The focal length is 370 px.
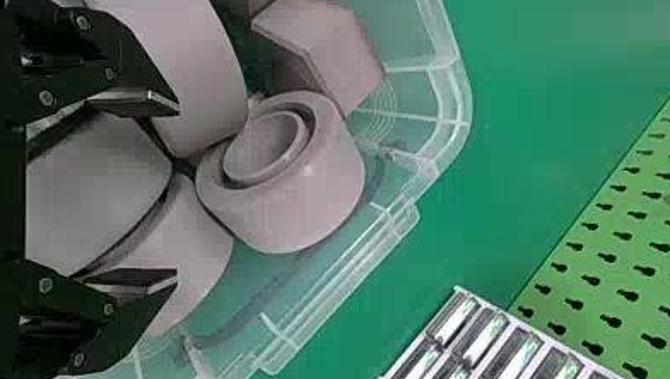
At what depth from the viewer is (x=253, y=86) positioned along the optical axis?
294 mm

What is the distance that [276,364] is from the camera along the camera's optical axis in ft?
0.679

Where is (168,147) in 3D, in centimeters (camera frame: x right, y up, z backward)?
(-9.3, 2.3, -20.5)

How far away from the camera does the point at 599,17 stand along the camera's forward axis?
1.808ft

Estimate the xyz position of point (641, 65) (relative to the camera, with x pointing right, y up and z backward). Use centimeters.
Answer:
(55.1, 22.3, -65.7)

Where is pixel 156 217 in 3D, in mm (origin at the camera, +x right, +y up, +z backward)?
(-95, -15, -197)

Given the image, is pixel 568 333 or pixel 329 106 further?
pixel 568 333

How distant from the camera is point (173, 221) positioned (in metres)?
0.197

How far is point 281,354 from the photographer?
0.207 m

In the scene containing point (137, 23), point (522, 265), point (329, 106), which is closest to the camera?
point (137, 23)

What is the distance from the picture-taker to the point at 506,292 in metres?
0.595

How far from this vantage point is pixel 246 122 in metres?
0.224

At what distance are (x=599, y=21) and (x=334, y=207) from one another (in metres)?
0.589

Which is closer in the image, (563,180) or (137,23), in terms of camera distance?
(137,23)

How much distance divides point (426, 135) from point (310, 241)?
10.6cm

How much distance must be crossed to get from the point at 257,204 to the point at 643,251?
648mm

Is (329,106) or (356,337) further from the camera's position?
(356,337)

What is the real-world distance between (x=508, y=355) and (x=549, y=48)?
0.408 metres

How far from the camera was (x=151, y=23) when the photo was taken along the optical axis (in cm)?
16.6

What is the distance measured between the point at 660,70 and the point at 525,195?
436 mm

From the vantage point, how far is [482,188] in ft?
1.638

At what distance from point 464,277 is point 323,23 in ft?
1.388

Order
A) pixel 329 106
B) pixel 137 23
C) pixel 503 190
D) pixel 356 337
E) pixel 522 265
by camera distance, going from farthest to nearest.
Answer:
pixel 522 265
pixel 503 190
pixel 356 337
pixel 329 106
pixel 137 23
